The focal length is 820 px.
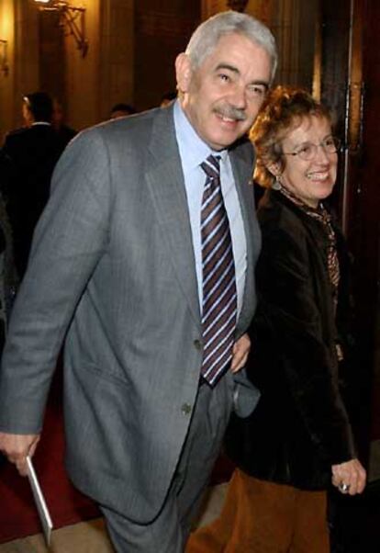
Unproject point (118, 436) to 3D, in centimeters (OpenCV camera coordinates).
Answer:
(-20, 45, 229)

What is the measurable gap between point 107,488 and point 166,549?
25 centimetres

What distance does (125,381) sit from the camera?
2.26 metres

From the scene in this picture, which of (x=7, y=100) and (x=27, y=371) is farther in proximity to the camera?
(x=7, y=100)

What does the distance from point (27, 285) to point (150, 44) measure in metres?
9.72

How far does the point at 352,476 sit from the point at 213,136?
1.17 metres

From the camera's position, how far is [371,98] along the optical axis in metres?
3.18

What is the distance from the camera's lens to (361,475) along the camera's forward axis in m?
2.62

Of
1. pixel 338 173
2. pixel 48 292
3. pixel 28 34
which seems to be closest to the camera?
pixel 48 292

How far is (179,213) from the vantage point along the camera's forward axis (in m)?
2.17

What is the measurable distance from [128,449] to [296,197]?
3.36 feet

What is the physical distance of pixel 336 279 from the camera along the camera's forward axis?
9.18 feet

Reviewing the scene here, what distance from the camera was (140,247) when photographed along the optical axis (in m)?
2.14

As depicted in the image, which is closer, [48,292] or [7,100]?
[48,292]

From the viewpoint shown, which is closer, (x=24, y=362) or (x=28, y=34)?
(x=24, y=362)

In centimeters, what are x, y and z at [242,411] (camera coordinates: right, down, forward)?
(18, 45, 274)

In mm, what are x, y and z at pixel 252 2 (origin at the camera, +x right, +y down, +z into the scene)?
(625, -2722, 8172)

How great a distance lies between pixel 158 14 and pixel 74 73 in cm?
146

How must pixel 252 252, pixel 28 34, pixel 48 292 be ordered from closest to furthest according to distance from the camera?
pixel 48 292, pixel 252 252, pixel 28 34

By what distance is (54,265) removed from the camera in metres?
2.12

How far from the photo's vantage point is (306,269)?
8.45 ft

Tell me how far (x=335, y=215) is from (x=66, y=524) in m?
1.94

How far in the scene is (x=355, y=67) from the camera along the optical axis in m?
3.11
